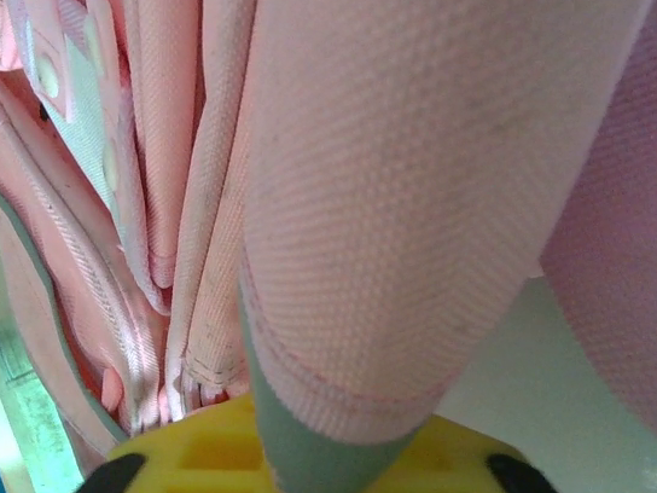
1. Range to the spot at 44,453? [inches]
about 18.1 in
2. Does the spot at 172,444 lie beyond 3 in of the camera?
no
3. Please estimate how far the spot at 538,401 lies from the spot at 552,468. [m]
about 0.017 m
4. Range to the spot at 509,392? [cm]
about 11.6 cm
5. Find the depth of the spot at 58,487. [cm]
about 46.5 cm
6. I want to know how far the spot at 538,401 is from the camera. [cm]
about 11.1 cm
